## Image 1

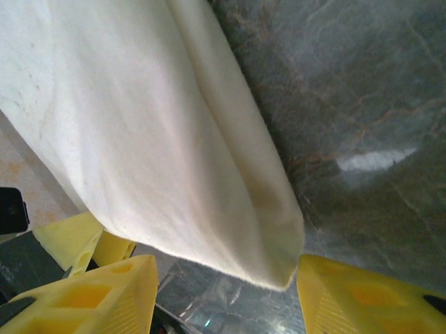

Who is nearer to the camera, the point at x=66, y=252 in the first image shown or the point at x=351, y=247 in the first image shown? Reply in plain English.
Looks like the point at x=351, y=247 in the first image shown.
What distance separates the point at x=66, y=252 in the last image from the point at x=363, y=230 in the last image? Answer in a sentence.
My estimate is 18.8 cm.
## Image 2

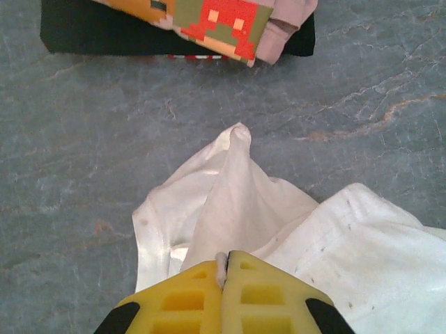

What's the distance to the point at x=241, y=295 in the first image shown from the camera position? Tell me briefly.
18.1 cm from the camera.
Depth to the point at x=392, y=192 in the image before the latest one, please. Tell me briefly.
Somewhere near 7.2 cm.
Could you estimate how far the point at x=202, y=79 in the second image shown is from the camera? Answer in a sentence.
I'd say 28.9 cm.
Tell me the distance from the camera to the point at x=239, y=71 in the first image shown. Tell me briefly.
Depth: 8.1 cm.
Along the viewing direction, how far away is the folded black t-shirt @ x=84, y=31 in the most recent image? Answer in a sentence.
That's 25.2 cm.
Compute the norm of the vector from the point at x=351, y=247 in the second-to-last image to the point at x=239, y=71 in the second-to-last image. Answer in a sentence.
It comes to 6.9 cm.
